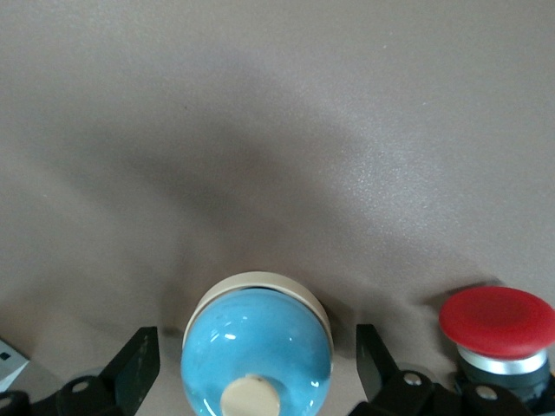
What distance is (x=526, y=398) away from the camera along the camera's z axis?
0.115 metres

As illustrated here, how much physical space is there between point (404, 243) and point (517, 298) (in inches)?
1.70

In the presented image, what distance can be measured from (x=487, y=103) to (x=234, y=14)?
102 mm

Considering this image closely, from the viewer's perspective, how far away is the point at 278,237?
0.139 meters

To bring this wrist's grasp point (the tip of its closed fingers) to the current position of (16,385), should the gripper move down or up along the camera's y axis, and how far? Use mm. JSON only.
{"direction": "down", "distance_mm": 21}

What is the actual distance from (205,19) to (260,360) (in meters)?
0.125

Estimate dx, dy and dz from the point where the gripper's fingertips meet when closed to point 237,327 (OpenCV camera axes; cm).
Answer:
(-0.4, -1.9, -4.8)

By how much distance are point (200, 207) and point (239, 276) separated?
0.033 meters

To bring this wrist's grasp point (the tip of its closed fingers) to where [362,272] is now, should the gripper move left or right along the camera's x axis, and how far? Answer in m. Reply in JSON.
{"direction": "right", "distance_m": 0.045}

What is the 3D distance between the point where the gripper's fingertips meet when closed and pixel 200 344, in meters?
0.050

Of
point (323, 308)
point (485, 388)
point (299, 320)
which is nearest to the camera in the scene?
point (485, 388)

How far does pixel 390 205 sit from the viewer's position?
0.135 meters

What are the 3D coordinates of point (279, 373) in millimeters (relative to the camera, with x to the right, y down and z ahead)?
(0, 54, 111)

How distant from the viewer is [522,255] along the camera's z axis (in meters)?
0.136

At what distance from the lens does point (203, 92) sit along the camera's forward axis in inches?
5.16

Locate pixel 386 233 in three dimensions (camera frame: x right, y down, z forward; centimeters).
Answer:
(4.4, 1.0, 13.7)

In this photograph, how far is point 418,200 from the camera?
13.4 cm

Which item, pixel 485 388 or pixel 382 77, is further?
pixel 382 77

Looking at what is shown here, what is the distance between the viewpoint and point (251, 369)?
0.110m

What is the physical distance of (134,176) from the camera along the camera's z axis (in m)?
0.137

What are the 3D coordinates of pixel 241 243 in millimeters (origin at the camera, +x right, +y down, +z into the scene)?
(-16, 14, 140)

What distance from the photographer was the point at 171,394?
15.2 cm

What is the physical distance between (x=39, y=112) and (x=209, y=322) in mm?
109

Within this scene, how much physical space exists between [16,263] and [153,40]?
112 mm

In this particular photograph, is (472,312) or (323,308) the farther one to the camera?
(323,308)

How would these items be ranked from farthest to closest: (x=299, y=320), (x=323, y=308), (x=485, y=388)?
(x=323, y=308)
(x=299, y=320)
(x=485, y=388)
